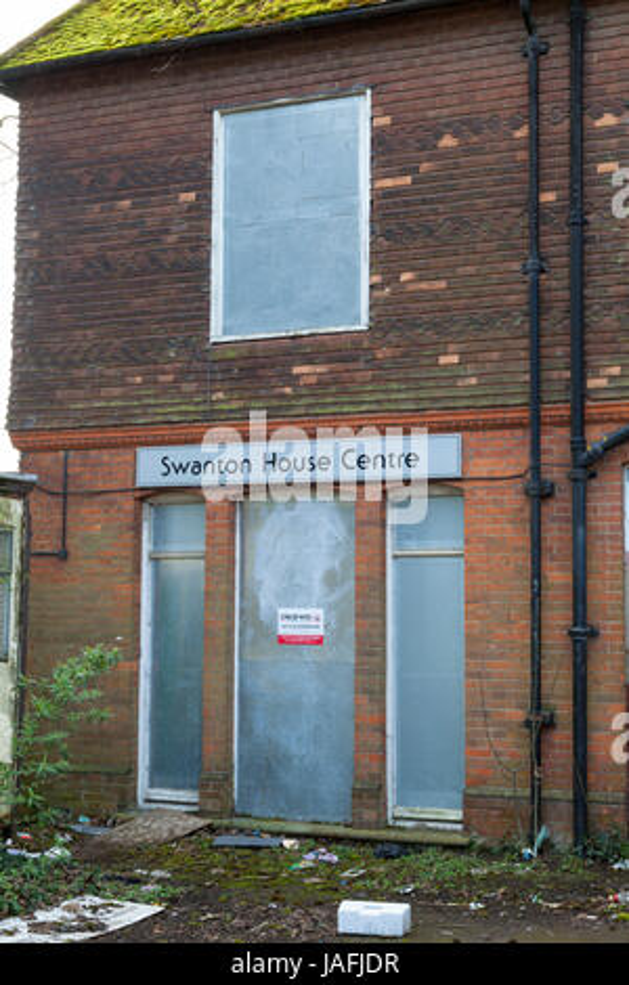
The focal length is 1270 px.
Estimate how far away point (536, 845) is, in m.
10.348
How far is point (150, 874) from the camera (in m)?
10.102
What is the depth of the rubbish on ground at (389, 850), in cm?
1068.4
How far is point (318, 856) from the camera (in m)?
10.688
